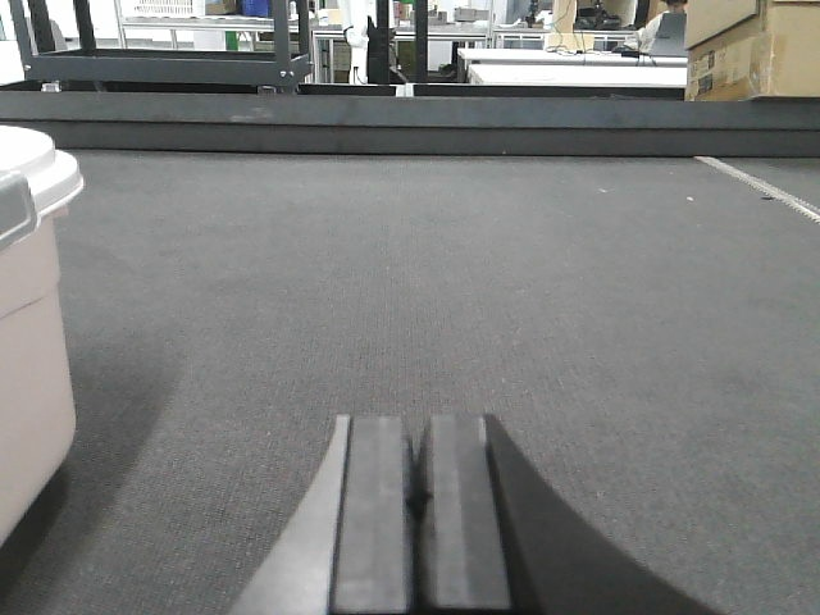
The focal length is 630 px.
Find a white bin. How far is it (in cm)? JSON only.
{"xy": [41, 178], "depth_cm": 25.9}
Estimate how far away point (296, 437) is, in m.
0.344
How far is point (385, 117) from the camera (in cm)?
96.3
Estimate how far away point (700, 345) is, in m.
0.435
